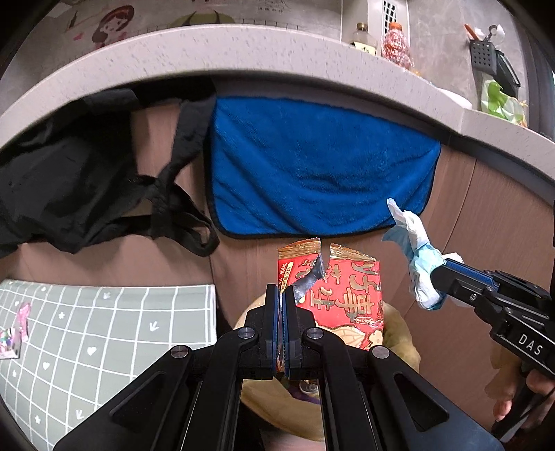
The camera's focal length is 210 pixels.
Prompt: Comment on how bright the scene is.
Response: The scene is well lit, and most objects are easy to see.

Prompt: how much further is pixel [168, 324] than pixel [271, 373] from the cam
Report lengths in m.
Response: approx. 0.167 m

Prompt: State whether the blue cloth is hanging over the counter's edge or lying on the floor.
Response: Hanging over the edge

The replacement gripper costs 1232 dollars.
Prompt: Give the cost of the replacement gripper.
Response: The replacement gripper costs 1232 dollars.

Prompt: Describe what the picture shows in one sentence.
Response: A black gripper reaches toward a red and gold packet in front of a curved counter, with a blue cloth and a black bag draped over the counter's edge and a crumpled white and light blue item held at the right.

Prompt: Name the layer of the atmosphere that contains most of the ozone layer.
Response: The stratosphere

